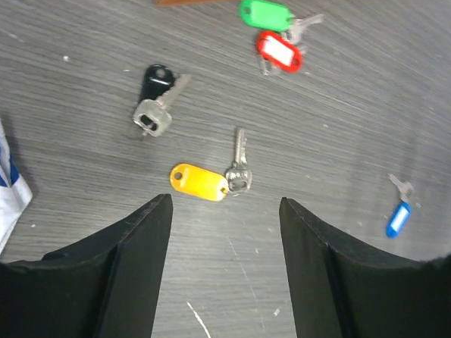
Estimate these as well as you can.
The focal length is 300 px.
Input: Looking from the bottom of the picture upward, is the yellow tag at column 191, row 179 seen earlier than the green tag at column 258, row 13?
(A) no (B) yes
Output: (B) yes
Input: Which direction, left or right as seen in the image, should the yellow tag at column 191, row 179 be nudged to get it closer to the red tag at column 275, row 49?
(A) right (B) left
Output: (A) right
